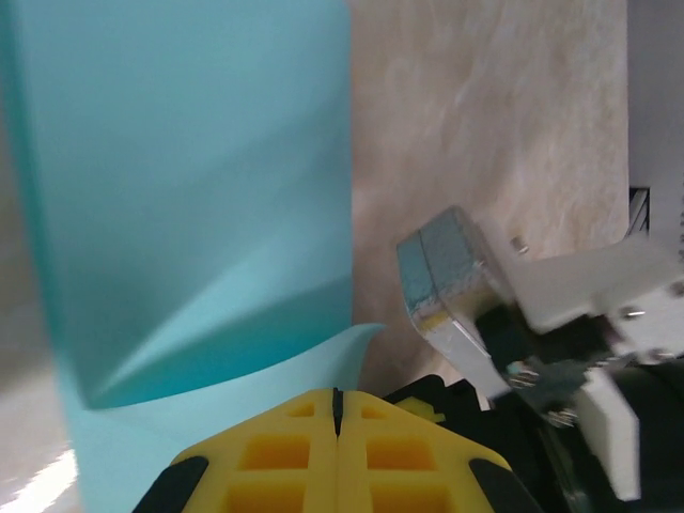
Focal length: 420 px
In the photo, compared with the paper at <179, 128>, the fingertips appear lower.
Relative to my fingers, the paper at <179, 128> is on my left.
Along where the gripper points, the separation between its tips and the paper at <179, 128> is 4.9 centimetres.
